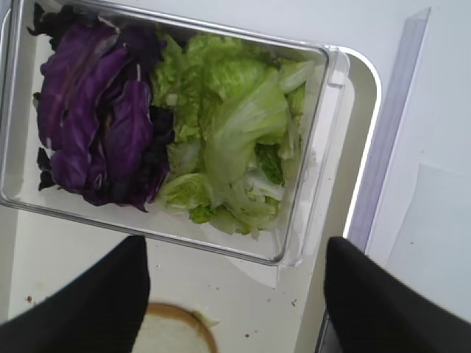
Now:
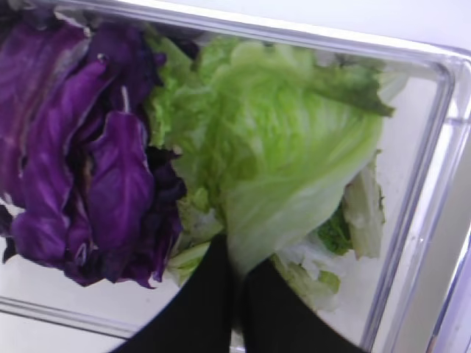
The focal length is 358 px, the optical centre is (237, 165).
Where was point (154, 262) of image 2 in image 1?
[148, 191]
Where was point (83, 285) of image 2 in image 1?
[97, 205]
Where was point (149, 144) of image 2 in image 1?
[151, 103]
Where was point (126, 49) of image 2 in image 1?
[141, 41]
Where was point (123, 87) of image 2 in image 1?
[137, 64]
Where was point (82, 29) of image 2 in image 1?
[114, 28]
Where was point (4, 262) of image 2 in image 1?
[39, 190]
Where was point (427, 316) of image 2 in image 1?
hidden
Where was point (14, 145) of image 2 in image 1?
[61, 100]
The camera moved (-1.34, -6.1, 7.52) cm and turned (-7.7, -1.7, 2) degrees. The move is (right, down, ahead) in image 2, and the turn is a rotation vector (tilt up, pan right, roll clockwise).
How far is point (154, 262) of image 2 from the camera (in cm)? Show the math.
Same point in image 1: (148, 191)
Lens distortion: small
Without the rotation = (148, 191) rotated by (7.7, 1.7, -2) degrees = (159, 146)
Parallax in y = 146 - 262 = -116 px
Pixels from centre = 146 - 165 = -19 px
Depth = (focal length · move down - pixels from centre · move ahead) / parallax = (358 · (-6.1) - (-19) · 7.52) / (-116) = (-2183.8 - (-142.88)) / (-116) = -2040.92 / (-116) = 17.6 cm
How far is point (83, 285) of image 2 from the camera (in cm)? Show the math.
Same point in image 1: (97, 205)
Lens distortion: small
Without the rotation = (97, 205) rotated by (7.7, 1.7, -2) degrees = (111, 161)
Parallax in y = 161 - 285 = -124 px
Pixels from centre = 161 - 165 = -4 px
Depth = (focal length · move down - pixels from centre · move ahead) / parallax = (358 · (-6.1) - (-4) · 7.52) / (-124) = (-2183.8 - (-30.08)) / (-124) = -2153.72 / (-124) = 17.4 cm
